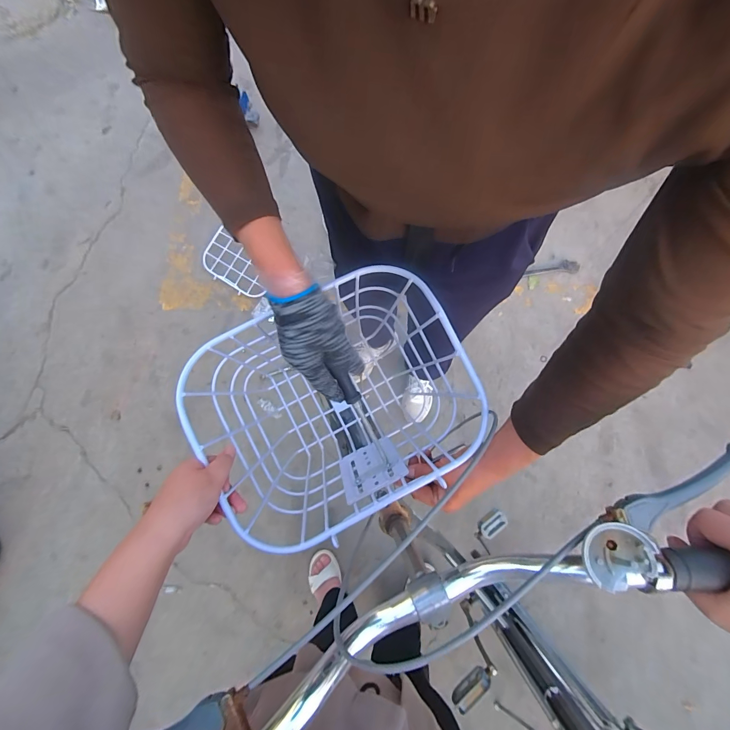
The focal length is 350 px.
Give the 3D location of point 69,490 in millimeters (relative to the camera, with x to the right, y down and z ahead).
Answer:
(-1026, 437, 1199)

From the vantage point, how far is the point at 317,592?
1092mm

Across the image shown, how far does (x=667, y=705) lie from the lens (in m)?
1.086

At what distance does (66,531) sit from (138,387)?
0.511 metres

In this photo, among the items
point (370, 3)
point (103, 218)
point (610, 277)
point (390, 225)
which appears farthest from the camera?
point (103, 218)

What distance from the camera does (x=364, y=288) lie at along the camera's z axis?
47.2 cm

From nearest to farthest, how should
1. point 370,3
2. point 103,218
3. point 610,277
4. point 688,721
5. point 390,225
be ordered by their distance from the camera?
point 370,3, point 610,277, point 390,225, point 688,721, point 103,218

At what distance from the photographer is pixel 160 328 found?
54.28 inches

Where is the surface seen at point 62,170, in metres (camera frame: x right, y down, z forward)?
(-1.388, -0.892, 1.587)

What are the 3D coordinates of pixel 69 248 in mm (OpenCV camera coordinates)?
(-1255, -494, 1465)

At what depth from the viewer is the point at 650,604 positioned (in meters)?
1.152

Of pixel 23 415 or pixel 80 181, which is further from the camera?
pixel 80 181

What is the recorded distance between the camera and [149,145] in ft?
5.232

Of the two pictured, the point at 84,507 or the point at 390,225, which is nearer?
the point at 390,225

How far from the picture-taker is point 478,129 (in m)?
0.200

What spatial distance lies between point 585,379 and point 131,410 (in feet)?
4.695

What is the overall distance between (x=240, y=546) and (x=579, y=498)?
117.0 cm

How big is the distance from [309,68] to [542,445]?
1.267ft

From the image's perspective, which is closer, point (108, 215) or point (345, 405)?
point (345, 405)

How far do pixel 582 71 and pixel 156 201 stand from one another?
1.776 metres

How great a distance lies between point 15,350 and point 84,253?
1.524 feet

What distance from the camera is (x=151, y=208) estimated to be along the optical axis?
1.492 metres

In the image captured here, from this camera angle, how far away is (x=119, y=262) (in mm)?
1440
